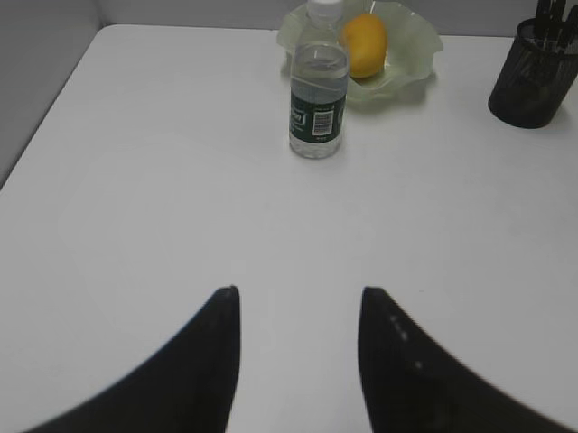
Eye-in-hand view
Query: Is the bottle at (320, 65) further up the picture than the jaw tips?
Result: Yes.
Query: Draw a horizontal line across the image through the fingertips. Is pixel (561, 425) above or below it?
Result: Pixel (561, 425) appears below the fingertips in the image.
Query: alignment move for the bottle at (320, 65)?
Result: Move 1.0 in right and 1.6 in up to align with the bottle at (320, 65).
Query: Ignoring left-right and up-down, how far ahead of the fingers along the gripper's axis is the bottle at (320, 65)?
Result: It's 13.4 in.
